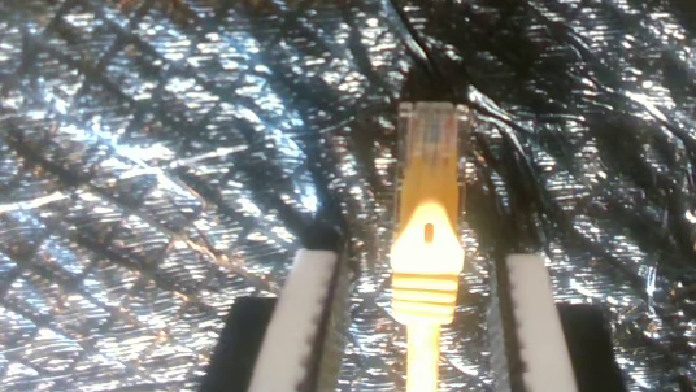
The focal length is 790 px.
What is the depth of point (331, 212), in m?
0.138
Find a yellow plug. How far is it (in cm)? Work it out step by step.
Pixel: (429, 255)
Edge pixels: (391, 257), (462, 258)
Size in pixels = √((462 − 391)² + (258 − 257)²) = 71 px
Actual size ≈ 1.2 cm
Distance = focal length × actual size ÷ size in pixels = 790 × 1.2 ÷ 71 = 13.4 cm
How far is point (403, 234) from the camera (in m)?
0.129
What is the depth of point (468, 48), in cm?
13.0
